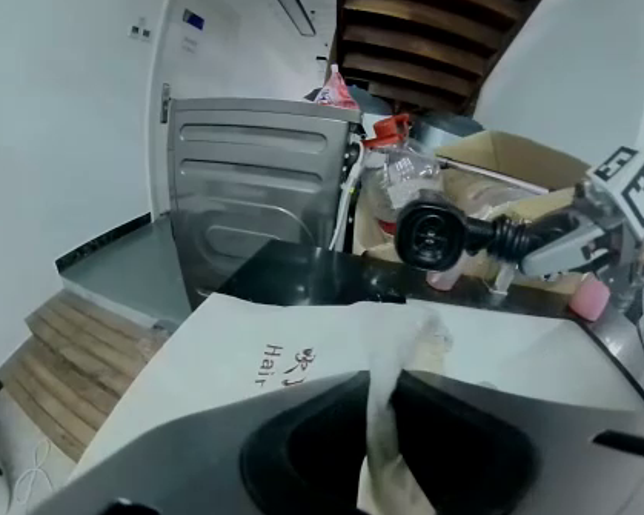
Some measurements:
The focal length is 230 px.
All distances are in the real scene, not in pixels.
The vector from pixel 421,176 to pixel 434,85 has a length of 171.4 cm.
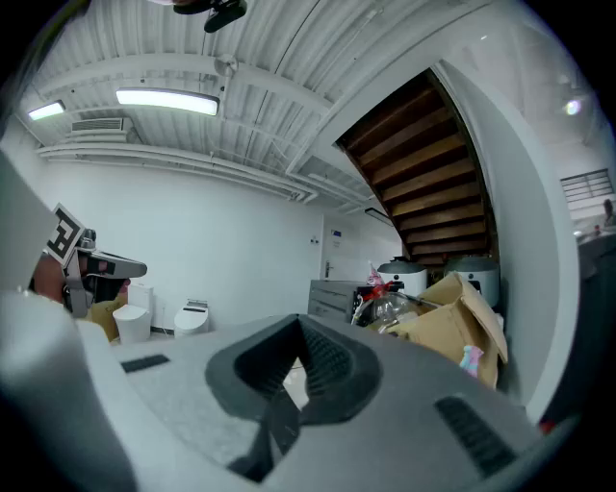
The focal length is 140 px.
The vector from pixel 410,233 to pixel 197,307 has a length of 335.6 cm.
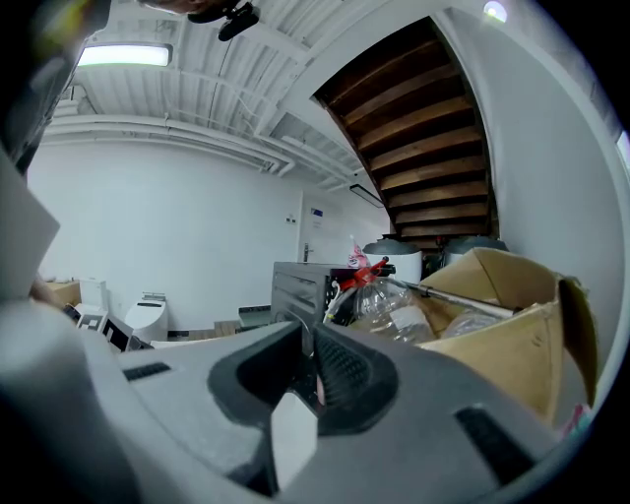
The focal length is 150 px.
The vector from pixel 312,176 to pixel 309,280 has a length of 247.3 cm.
